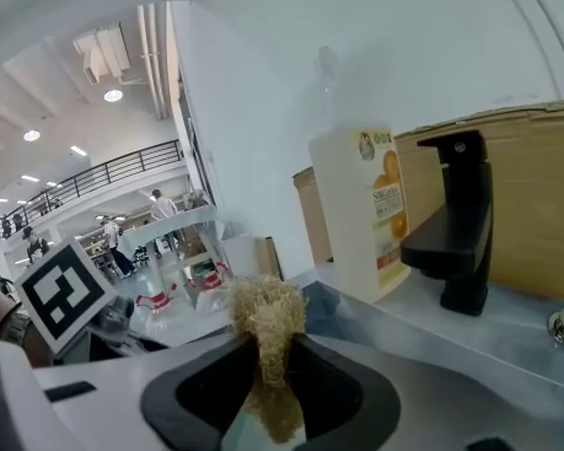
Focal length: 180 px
The point at (386, 91) sits 25.6 centimeters from the camera.
The point at (211, 89) sits 107.4 centimeters from the camera.
The point at (175, 132) sits 533.5 centimeters from the camera.
